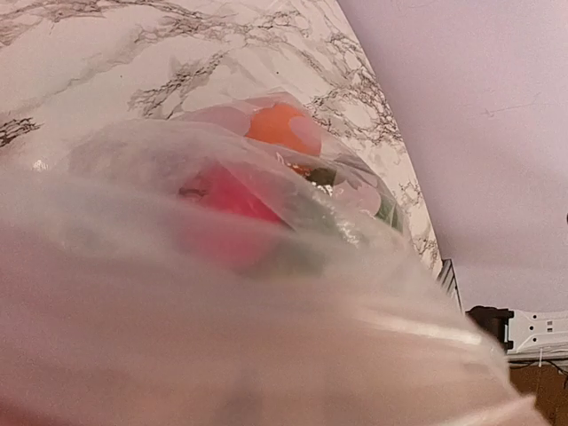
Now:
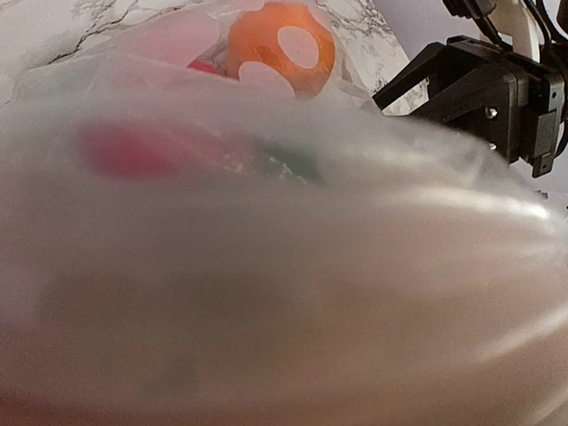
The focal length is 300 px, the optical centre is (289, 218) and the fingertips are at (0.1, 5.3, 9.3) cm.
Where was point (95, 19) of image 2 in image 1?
[146, 115]
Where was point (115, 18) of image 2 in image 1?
[163, 116]
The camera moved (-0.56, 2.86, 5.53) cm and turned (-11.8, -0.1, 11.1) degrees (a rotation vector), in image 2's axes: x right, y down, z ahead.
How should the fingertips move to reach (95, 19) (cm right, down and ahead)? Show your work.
Same point in image 1: (146, 115)
Lens distortion: too large to triangulate
Depth ≈ 13.4 cm
Right of the camera ≈ -12.4 cm
Down from the camera ≈ -12.8 cm
Offset = (right, down, depth) - fingertips = (-12.4, -12.8, 13.4) - (0.1, 5.3, 9.3) = (-12.5, -18.1, 4.1) cm
Between the fingers? no
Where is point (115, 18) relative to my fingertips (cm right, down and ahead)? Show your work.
Same point in image 1: (163, 116)
Lens distortion: too large to triangulate
Depth ≈ 14.3 cm
Right of the camera ≈ -11.4 cm
Down from the camera ≈ -13.2 cm
Offset = (right, down, depth) - fingertips = (-11.4, -13.2, 14.3) - (0.1, 5.3, 9.3) = (-11.5, -18.5, 5.0) cm
Between the fingers? no
